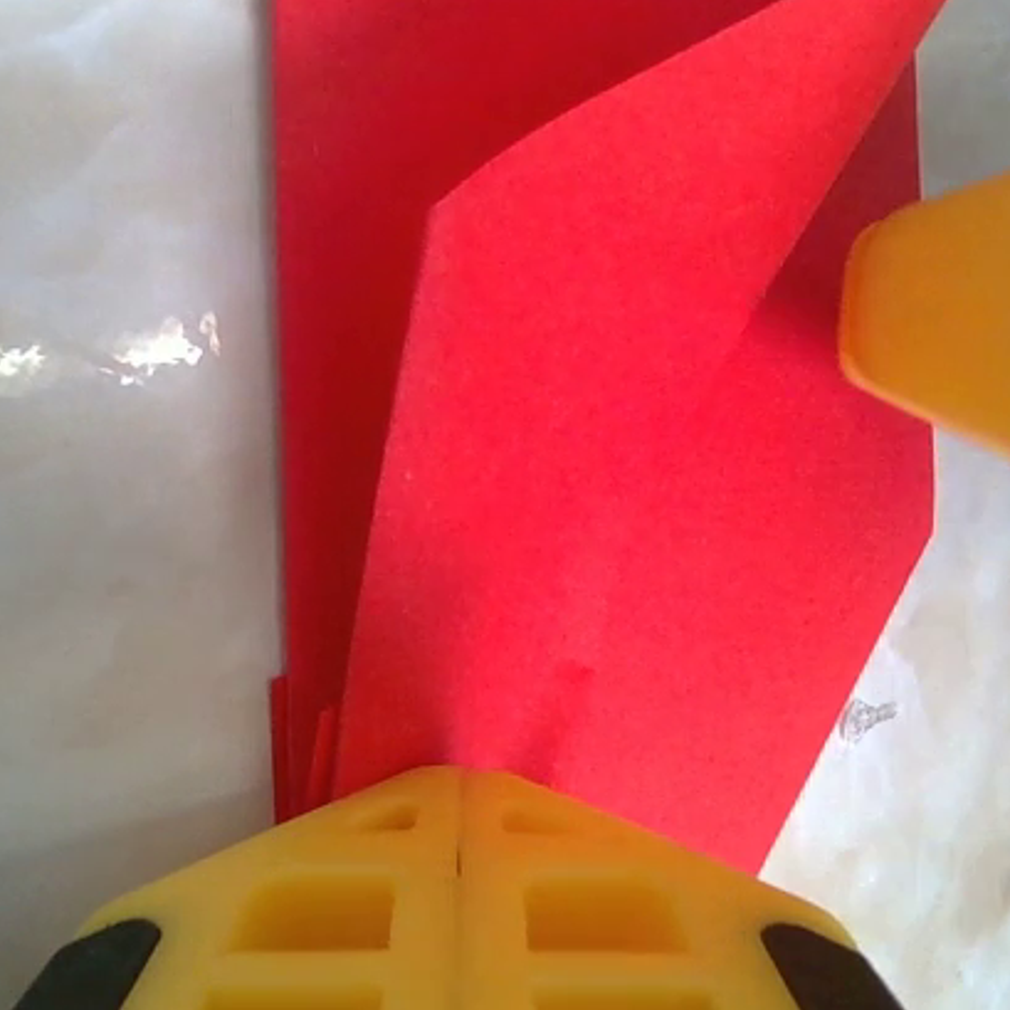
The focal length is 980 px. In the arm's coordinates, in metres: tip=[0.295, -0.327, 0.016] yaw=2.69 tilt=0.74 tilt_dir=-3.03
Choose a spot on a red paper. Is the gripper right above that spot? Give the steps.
Red paper: at (618, 408)
Going straight down, the gripper lands at: (442, 808)
Error right in the image ≈ 0.023 m
Error up in the image ≈ 0.039 m
Image right, in the arm's axes = (cos(yaw), sin(yaw)) = (cos(2.69), sin(2.69)) = (-0.900, 0.436)
Image up, in the arm's axes = (-sin(yaw), cos(yaw)) = (-0.436, -0.900)
Move = error right * image right + error up * image up = 0.023 * (-0.900, 0.436) + 0.039 * (-0.436, -0.900) = (-0.038, -0.025) m
Target = tip + move = (0.295, -0.327) + (-0.038, -0.025) = (0.257, -0.352) m
Length of the move = sqrt((-0.038)^2 + (-0.025)^2) = 0.045 m
Lined up (within 0.02 m)? 0.045 >= 0.02, so no
